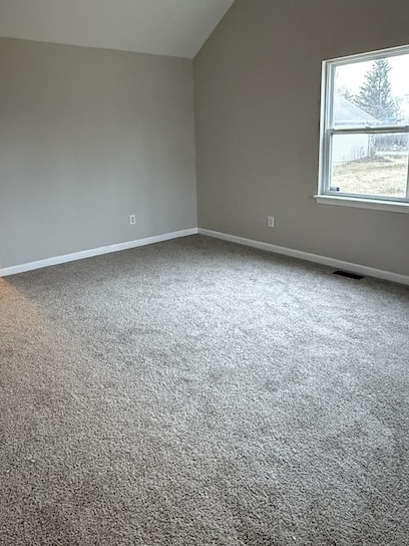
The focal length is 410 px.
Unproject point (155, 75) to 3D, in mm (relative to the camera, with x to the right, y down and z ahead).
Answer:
(-595, -2418, 4646)

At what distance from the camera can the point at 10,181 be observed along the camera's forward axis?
152 inches

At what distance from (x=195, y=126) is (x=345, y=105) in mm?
2053

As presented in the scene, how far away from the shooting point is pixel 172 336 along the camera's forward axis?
2832 millimetres

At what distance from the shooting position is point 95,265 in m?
4.32

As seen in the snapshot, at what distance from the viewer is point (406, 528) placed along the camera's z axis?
60.9 inches

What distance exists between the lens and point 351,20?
134 inches

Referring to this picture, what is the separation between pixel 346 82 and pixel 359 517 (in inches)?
136

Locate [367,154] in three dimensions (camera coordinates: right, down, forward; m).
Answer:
(1.49, -1.11, 3.72)

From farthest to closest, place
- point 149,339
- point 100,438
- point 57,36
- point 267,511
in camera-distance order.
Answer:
point 57,36
point 149,339
point 100,438
point 267,511

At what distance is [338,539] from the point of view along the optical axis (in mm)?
1498

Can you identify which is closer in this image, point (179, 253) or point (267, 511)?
point (267, 511)

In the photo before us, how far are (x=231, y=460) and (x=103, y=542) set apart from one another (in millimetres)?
576

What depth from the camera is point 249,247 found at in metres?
4.94

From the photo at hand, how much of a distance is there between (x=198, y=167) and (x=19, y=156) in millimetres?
2341

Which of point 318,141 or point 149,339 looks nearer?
point 149,339

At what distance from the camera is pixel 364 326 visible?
2.97 m

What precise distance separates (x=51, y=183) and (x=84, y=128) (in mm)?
708

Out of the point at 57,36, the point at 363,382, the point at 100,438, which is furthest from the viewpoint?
the point at 57,36

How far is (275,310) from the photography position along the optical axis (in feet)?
10.6

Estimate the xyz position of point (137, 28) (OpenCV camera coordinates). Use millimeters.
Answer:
(-729, -2680, 4074)

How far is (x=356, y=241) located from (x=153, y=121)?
106 inches

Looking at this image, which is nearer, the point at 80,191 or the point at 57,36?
the point at 57,36
